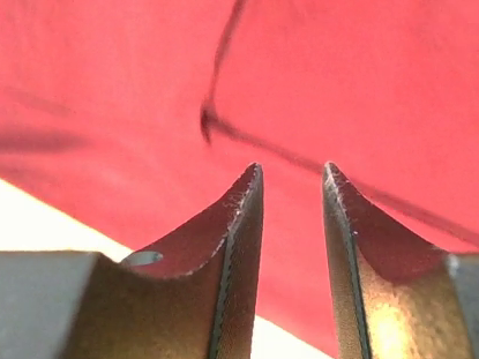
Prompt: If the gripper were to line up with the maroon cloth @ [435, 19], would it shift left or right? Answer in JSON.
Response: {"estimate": "right"}

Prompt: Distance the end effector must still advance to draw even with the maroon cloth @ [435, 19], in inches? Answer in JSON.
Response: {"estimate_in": 3.6}

